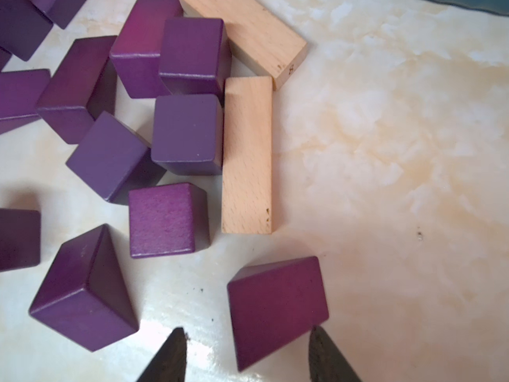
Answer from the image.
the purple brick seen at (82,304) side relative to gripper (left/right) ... left
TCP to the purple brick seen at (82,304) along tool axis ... 2.3 centimeters
